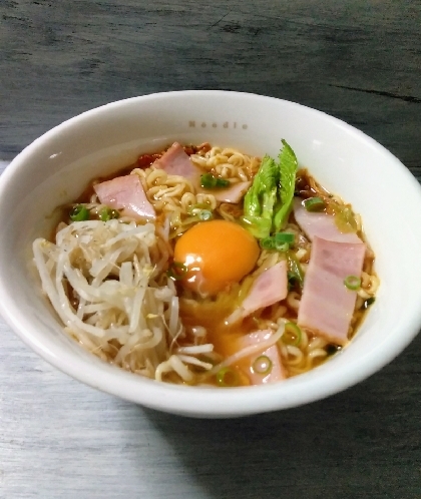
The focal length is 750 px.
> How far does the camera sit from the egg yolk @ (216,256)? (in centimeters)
Roughly 35.2 cm.
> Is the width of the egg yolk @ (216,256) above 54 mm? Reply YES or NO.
NO.
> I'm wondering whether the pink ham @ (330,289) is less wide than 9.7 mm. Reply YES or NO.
NO.
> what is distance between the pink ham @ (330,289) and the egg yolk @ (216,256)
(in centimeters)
Roughly 5.5 cm.
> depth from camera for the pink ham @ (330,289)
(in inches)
Roughly 13.3 in.
